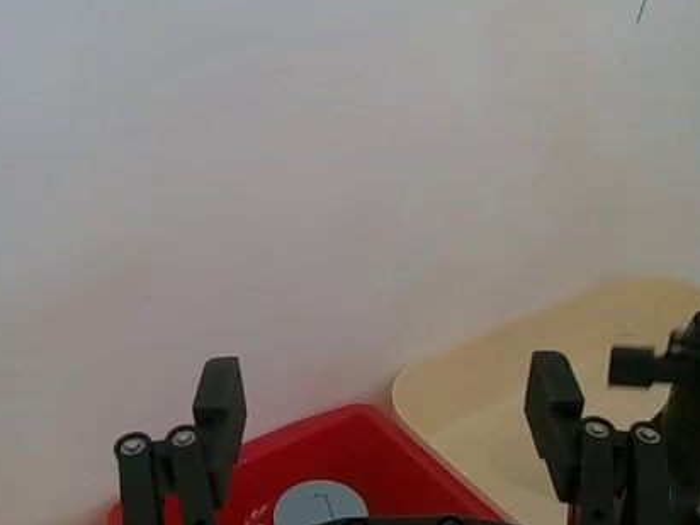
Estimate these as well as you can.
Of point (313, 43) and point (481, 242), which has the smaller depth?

The nearer one is point (313, 43).

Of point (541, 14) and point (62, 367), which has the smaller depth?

The nearer one is point (62, 367).

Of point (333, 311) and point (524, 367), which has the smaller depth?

The nearer one is point (333, 311).

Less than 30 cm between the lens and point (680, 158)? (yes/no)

no

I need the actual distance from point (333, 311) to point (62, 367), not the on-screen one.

16.5 cm or so.

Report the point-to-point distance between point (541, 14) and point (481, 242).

roughly 15.5 cm

